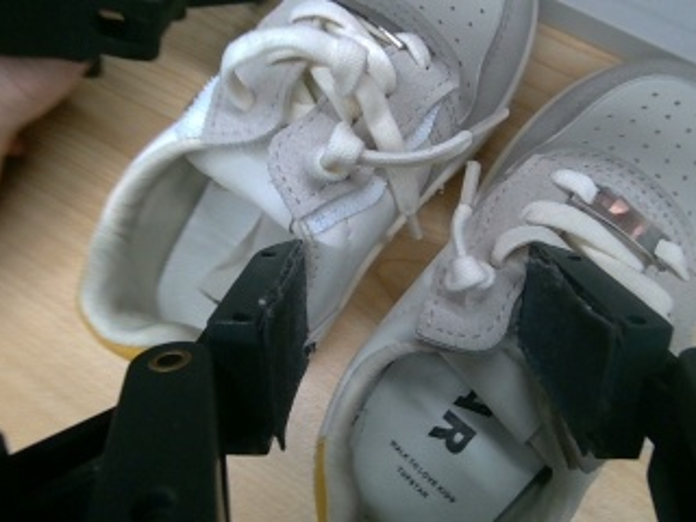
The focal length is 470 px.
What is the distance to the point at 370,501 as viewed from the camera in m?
0.14

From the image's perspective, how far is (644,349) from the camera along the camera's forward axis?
65 mm

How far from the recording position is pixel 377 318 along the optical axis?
16.3cm

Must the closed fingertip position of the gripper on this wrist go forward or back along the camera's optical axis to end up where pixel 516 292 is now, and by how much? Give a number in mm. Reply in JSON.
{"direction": "back", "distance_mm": 21}

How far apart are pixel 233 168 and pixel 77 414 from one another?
0.13 meters

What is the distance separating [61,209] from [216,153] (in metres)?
0.11

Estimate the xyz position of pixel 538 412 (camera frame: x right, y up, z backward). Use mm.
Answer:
(38, -30, -91)

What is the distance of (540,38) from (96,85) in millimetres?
167

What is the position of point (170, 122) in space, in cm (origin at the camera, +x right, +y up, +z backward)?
(-6.7, 5.2, -18.2)

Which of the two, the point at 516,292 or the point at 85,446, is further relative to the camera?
the point at 516,292

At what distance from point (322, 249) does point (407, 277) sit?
0.07 metres

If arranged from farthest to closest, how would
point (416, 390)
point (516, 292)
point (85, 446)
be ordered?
point (416, 390) > point (516, 292) > point (85, 446)

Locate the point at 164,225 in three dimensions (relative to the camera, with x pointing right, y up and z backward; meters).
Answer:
(-0.049, 0.010, -0.130)

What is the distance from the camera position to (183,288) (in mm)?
142

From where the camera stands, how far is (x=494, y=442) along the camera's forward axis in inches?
5.11

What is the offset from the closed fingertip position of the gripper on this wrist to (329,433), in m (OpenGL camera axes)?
(-0.020, -0.035, -0.001)

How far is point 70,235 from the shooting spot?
184mm

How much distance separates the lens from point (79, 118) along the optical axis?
0.19m

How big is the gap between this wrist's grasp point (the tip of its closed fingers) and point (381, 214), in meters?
0.02

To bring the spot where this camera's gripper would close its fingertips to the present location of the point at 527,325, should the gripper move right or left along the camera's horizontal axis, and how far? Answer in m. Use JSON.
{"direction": "right", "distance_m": 0.019}

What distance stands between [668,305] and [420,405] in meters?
0.07

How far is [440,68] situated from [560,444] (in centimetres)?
9.0

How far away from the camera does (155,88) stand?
0.18 metres

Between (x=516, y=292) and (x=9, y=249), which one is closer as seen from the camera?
(x=516, y=292)

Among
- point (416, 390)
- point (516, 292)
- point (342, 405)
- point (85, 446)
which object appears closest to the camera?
point (85, 446)

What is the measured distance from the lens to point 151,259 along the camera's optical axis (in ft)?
0.45

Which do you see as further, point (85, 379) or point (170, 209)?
point (85, 379)
